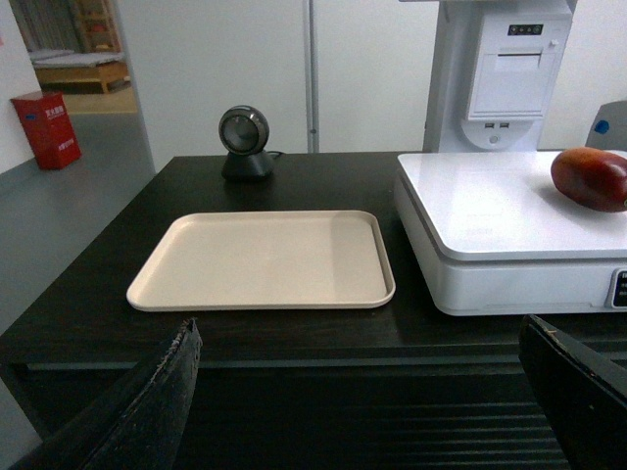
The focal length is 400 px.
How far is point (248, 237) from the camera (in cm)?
56.5
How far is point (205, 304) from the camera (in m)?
0.427
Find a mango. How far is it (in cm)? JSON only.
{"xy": [592, 178], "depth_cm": 40.2}
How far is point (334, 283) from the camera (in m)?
0.465
